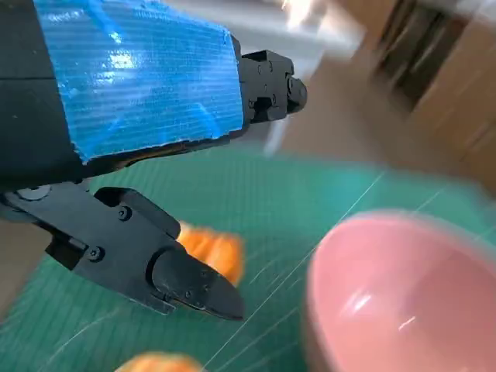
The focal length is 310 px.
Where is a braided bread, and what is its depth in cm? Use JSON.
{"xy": [213, 252], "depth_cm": 27.6}
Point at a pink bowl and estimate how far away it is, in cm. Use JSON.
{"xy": [403, 294], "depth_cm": 28.7}
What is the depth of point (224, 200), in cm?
36.6
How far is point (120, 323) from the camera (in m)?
0.246
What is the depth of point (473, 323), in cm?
25.2
